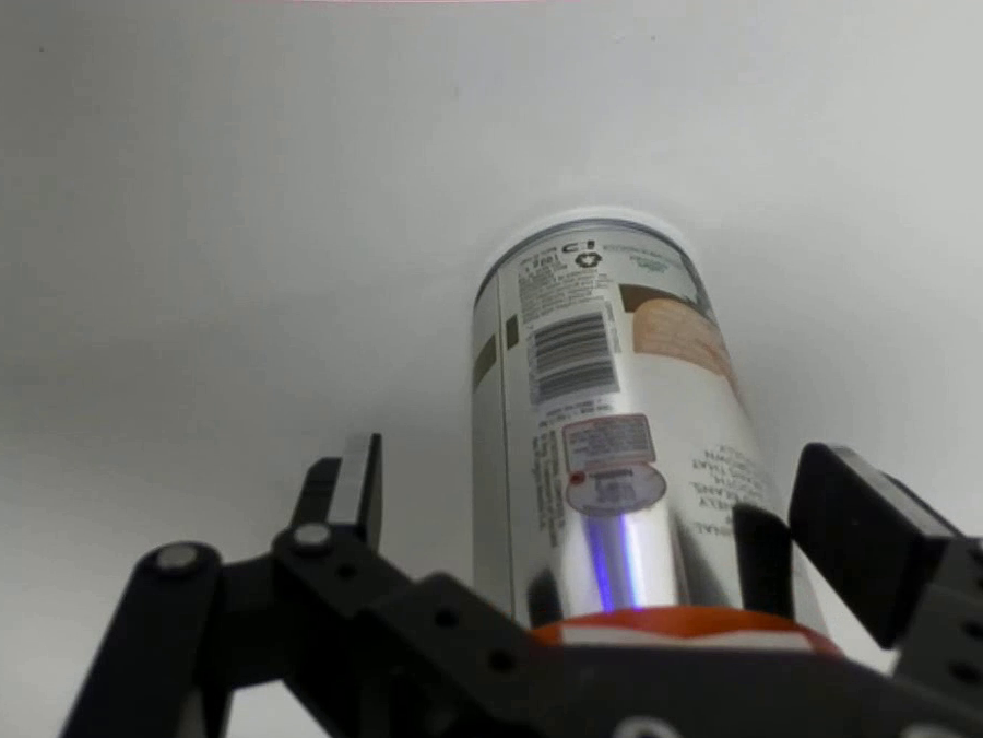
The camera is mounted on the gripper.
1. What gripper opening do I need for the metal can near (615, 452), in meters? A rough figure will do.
about 0.06 meters
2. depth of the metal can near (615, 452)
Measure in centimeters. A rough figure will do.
about 15 centimeters
